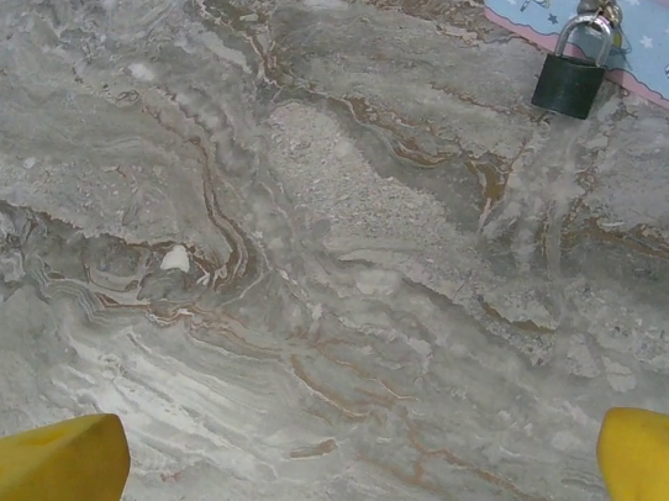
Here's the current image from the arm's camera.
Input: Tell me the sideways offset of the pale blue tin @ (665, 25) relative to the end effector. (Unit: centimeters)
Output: Right: 14cm
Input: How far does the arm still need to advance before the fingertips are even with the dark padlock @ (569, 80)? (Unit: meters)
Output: 0.20m
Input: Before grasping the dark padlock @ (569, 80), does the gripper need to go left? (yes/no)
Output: No
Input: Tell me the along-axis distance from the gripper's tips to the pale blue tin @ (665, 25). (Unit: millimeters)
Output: 178mm
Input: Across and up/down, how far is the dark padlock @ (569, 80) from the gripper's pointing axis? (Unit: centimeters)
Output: Right: 11cm; up: 5cm
